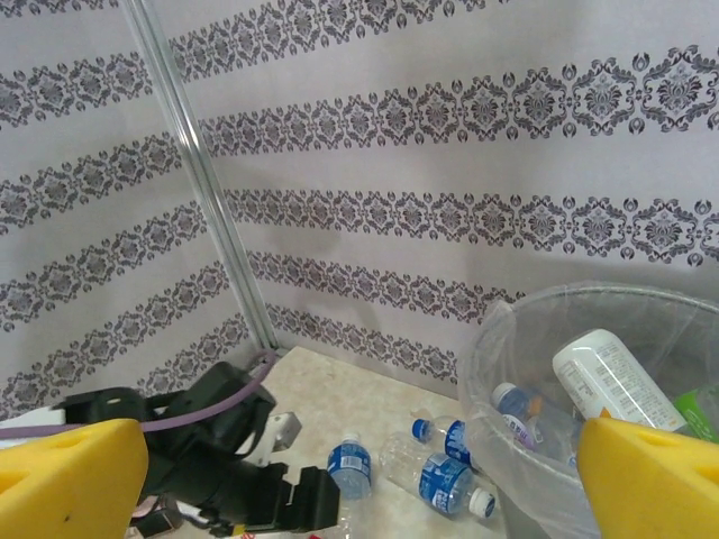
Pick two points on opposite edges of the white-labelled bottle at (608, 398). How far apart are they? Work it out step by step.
Physical size ≈ 6.6 cm
Edge pixels: (585, 418), (644, 369)
Size in pixels = √((644 - 585)² + (418 - 369)²) = 77 px
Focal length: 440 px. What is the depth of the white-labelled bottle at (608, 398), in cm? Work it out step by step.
Distance from the camera = focal length · physical size / size in pixels = 440 · 6.6 / 77 = 37.7 cm
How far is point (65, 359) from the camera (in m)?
0.73
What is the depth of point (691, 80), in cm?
37.3
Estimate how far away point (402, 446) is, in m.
0.62
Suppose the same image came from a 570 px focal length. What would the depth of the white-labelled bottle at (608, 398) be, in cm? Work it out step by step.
Distance from the camera = focal length · physical size / size in pixels = 570 · 6.6 / 77 = 48.9 cm
